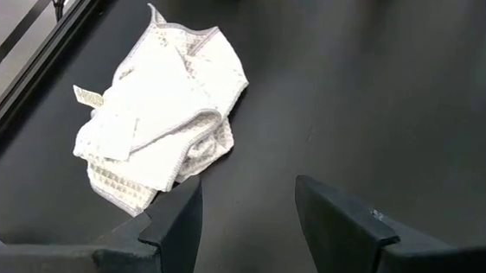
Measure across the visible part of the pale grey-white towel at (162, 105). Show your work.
Actual span ~ 22.3 cm
Opposite edges: (90, 185), (224, 37)
Apparent span = sqrt((224 - 90)**2 + (185 - 37)**2) = 200 px
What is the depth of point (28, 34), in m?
1.449
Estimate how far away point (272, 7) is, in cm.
37.2
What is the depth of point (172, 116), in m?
0.274
